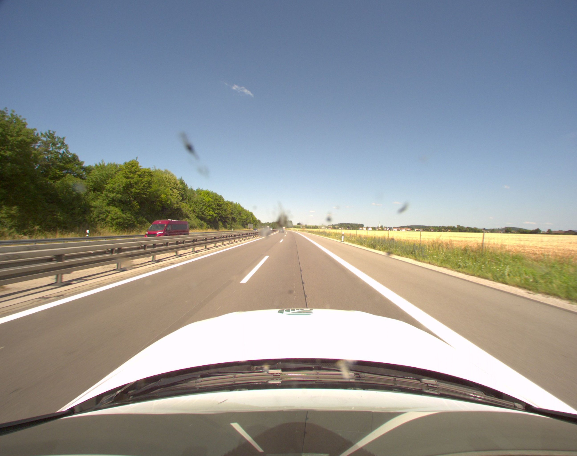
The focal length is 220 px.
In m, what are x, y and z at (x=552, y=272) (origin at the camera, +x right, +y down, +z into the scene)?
(7.52, 1.30, 6.25)

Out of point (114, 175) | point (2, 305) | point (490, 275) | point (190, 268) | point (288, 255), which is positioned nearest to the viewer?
point (2, 305)

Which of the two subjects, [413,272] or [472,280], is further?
[413,272]

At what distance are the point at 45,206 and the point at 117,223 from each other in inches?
310

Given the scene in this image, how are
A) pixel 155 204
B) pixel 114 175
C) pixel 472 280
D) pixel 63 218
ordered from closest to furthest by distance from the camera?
pixel 472 280
pixel 63 218
pixel 114 175
pixel 155 204

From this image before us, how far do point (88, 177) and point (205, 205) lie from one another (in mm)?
30426

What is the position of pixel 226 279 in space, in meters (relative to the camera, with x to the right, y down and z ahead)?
(-2.02, 1.58, 6.55)

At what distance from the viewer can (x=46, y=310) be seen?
4212 mm

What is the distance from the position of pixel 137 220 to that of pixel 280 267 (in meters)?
35.3

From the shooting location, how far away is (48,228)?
2166 centimetres

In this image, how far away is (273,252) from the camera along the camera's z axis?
13767 mm

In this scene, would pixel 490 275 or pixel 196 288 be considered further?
pixel 490 275

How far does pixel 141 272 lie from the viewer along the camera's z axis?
791 centimetres

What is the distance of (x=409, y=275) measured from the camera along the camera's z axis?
262 inches

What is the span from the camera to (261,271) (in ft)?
25.0

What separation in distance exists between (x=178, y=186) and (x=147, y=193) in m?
24.4

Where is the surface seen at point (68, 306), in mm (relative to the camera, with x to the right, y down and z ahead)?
(-4613, 1627, 4435)

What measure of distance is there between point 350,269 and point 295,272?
2.00m

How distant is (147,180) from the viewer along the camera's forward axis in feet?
111

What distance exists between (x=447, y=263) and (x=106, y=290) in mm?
11580

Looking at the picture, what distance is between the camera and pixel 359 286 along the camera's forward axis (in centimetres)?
571

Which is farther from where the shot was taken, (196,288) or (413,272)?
(413,272)

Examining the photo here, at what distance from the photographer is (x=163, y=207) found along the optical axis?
44151 mm
